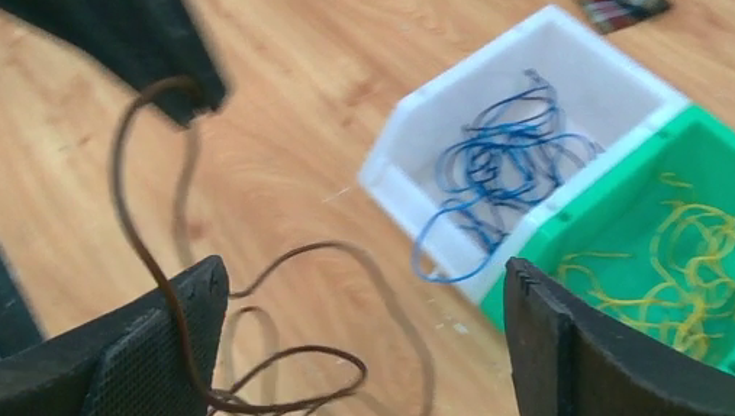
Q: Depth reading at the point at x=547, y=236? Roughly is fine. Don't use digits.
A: thirty-four centimetres
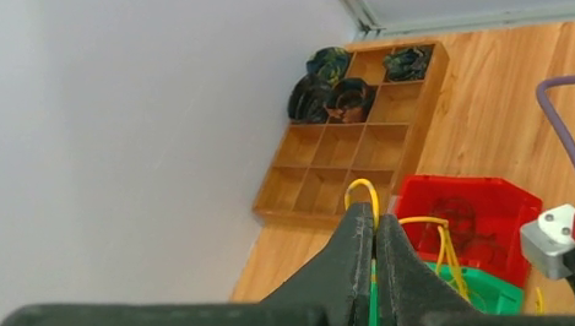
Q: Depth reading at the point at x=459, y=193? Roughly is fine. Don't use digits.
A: sixty-eight centimetres
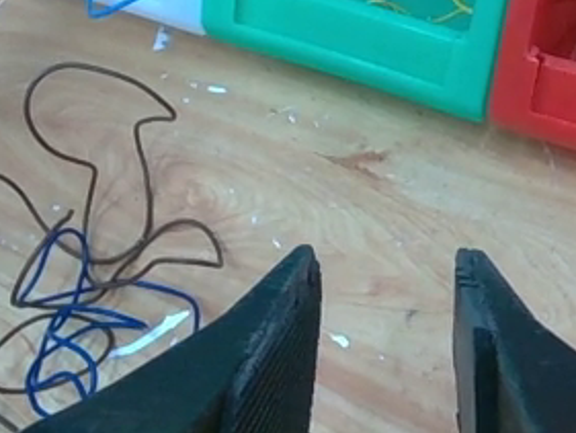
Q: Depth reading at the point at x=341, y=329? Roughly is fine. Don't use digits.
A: thirty-one centimetres
